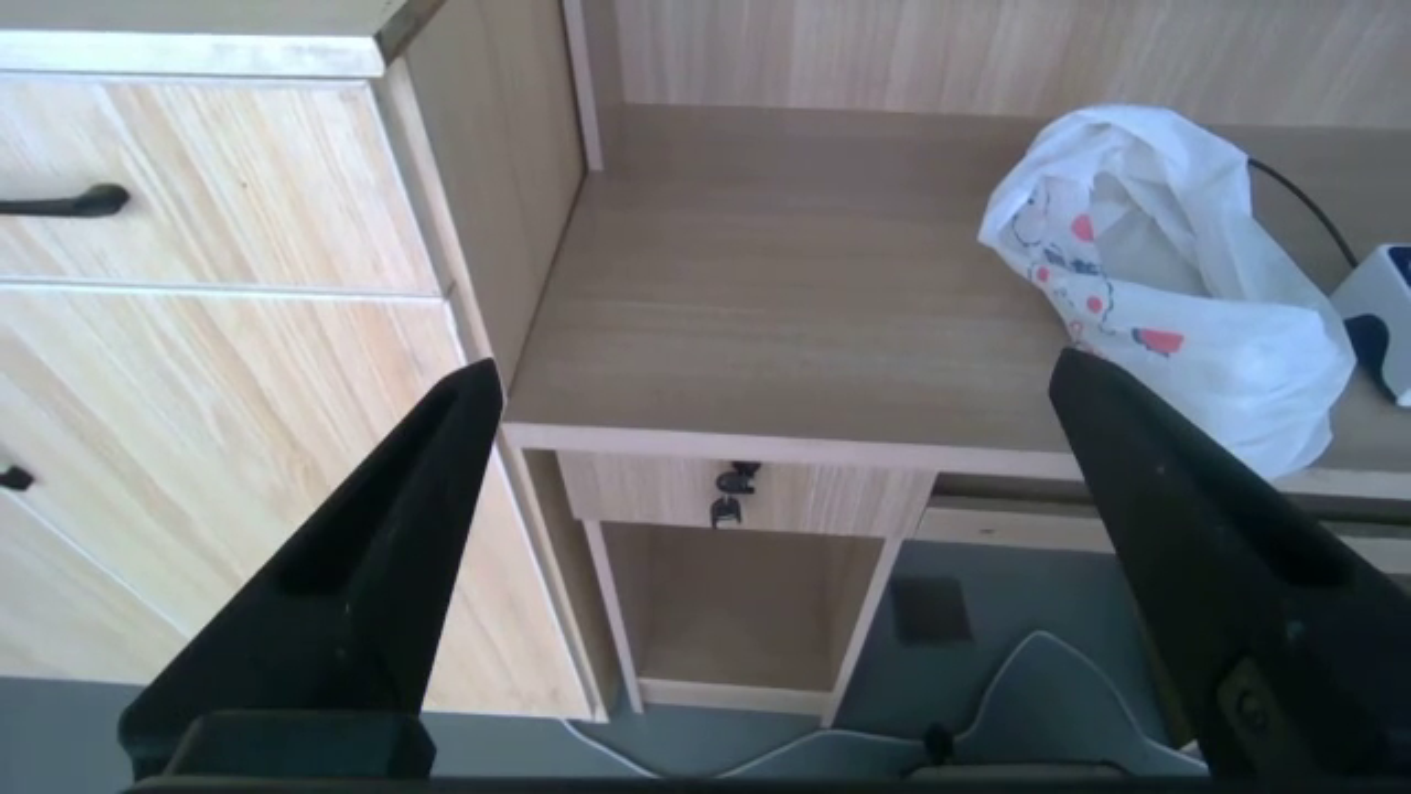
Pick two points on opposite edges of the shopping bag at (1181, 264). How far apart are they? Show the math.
Physical size ≈ 26.2 cm
Edge pixels: (1023, 155), (1348, 380)
Size in pixels = √((1348 - 1023)² + (380 - 155)²) = 395 px
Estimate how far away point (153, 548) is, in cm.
65.7
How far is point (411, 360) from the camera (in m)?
0.453
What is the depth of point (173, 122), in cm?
34.2
